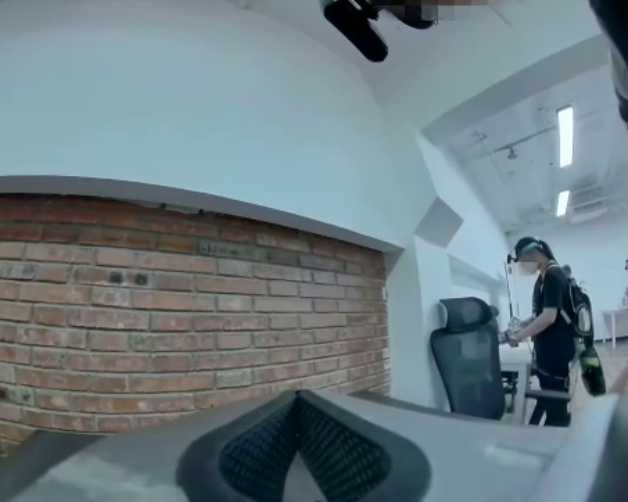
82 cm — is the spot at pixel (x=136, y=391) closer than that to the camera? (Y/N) Y
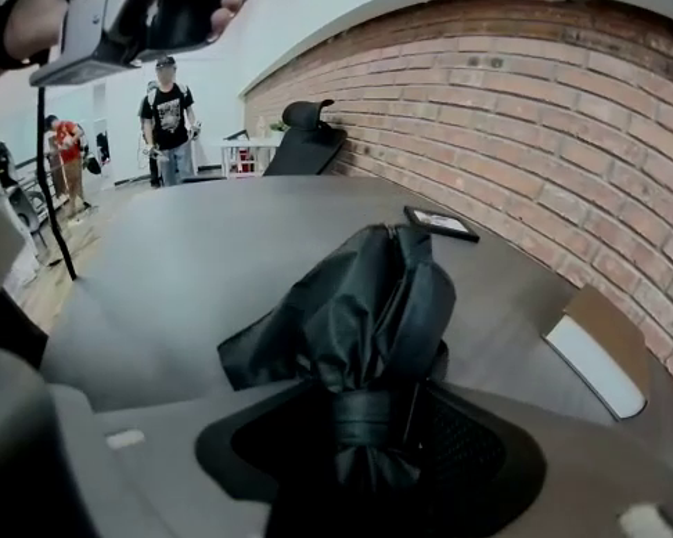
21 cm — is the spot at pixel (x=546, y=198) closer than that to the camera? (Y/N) N
